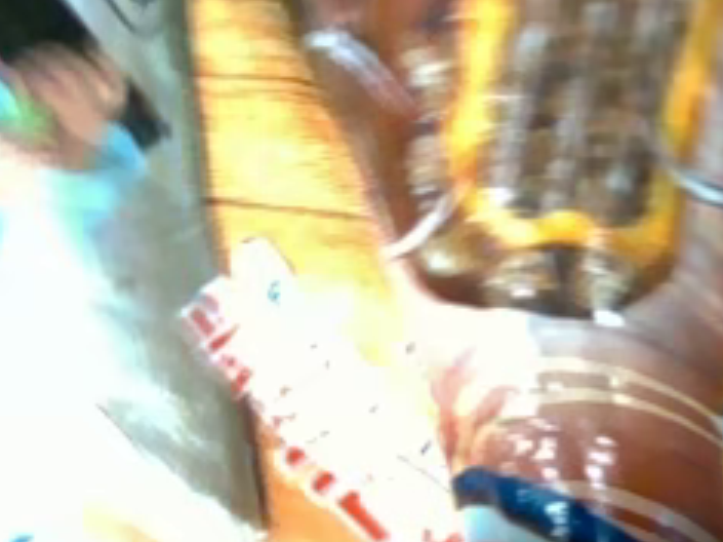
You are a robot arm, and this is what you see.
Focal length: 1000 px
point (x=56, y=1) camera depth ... 0.124 m
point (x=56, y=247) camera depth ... 0.125 m
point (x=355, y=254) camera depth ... 0.129 m
